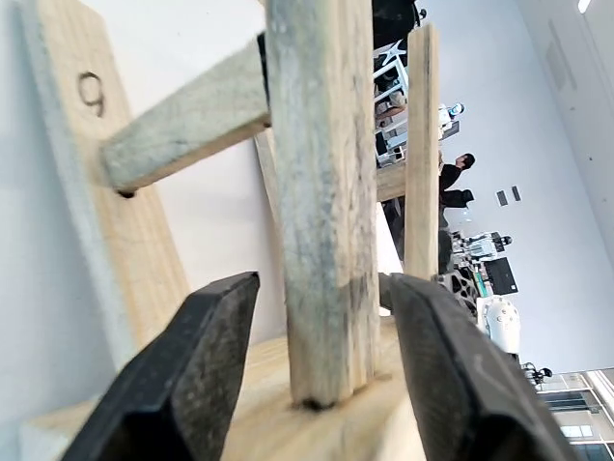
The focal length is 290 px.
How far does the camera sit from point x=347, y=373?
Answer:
Around 8.8 cm.
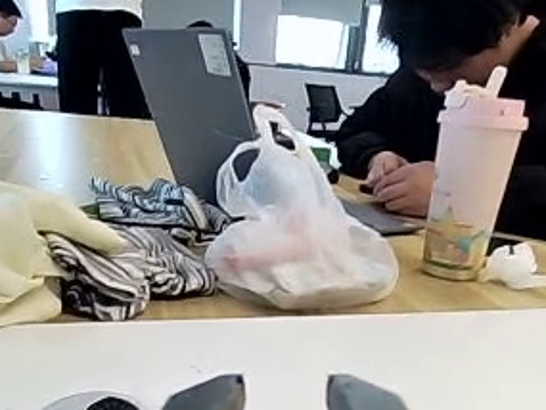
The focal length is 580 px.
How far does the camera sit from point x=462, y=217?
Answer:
Around 61.4 cm.
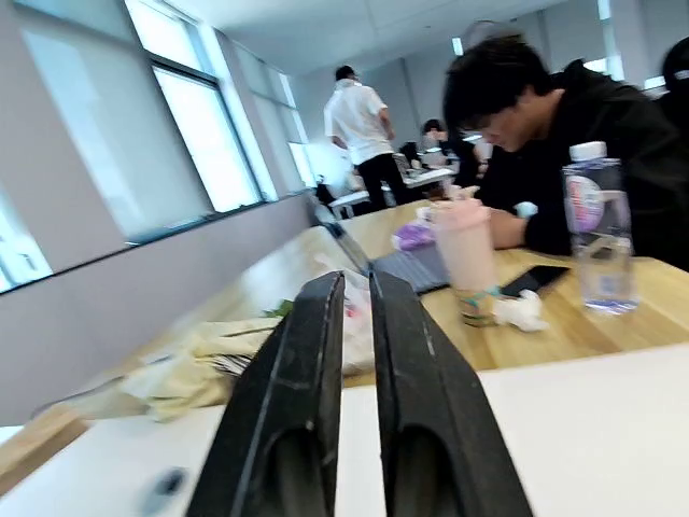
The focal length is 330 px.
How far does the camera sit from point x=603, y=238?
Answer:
Around 40.3 cm.
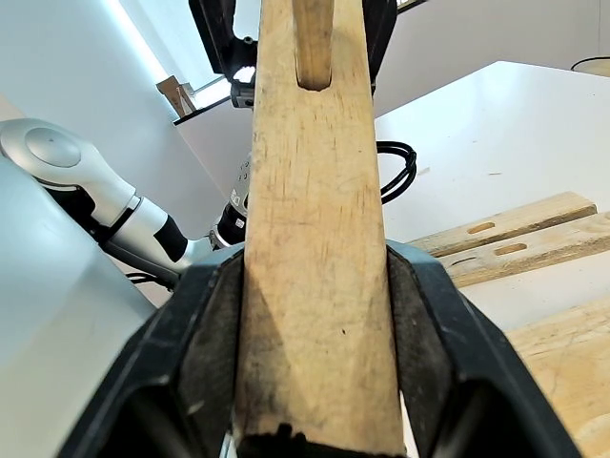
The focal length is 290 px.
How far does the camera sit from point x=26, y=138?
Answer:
Around 28.7 cm.
